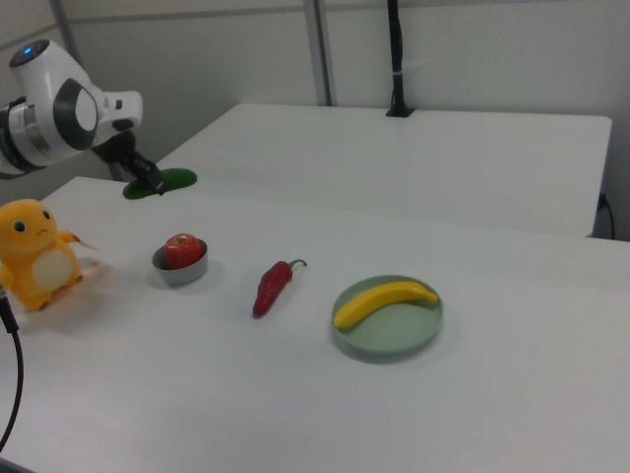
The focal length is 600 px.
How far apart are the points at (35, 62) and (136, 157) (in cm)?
24.7
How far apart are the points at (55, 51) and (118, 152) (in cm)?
20.3
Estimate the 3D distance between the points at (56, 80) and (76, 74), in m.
0.05
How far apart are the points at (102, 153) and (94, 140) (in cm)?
4.0
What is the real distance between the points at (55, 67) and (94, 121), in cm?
9.4
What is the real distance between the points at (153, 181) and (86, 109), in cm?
22.5
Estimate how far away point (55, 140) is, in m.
0.87
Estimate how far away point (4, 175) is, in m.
0.91
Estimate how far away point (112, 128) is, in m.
1.00
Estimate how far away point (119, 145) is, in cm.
103.9
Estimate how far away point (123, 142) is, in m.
1.04
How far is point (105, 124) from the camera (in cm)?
98.6
